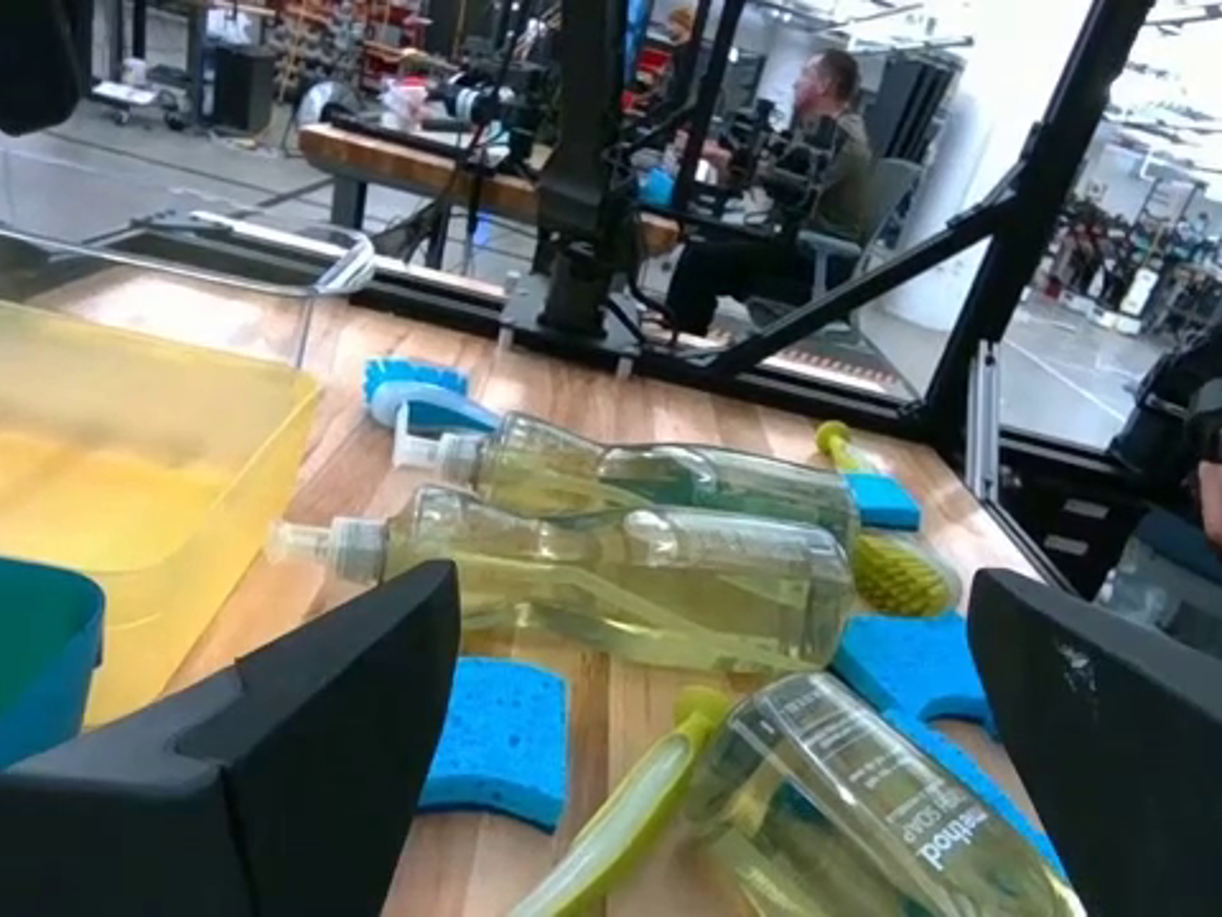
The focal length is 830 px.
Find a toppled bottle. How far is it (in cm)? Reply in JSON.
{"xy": [540, 472], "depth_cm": 41.7}
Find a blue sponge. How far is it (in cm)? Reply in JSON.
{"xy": [502, 750], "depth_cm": 30.5}
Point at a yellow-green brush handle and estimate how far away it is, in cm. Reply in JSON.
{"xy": [614, 841], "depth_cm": 28.8}
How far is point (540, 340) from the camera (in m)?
0.777
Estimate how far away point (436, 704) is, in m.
0.097
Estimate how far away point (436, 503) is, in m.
0.366
